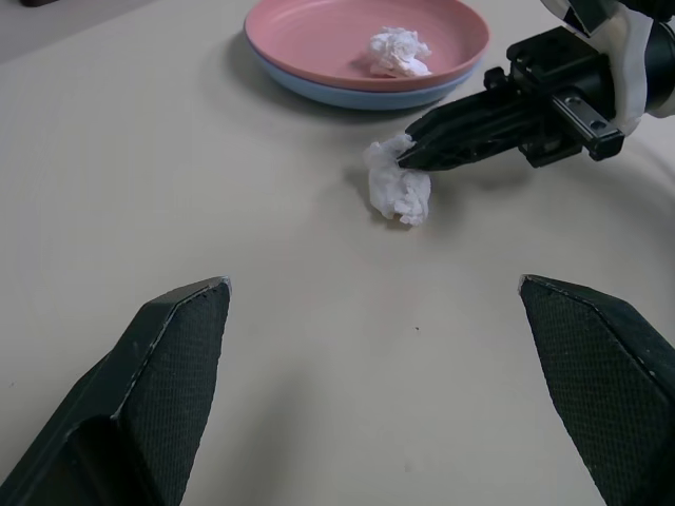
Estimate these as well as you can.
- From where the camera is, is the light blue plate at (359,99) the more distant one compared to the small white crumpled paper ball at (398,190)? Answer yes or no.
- yes
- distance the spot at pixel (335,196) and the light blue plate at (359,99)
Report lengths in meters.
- approx 0.077 m
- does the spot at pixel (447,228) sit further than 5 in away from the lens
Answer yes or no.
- yes
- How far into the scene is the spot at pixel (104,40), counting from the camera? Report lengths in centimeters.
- Maybe 35.6 cm.
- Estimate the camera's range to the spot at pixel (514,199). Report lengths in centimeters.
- Close to 24.9 cm.
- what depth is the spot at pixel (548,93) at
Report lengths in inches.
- Roughly 7.6 in from the viewpoint.
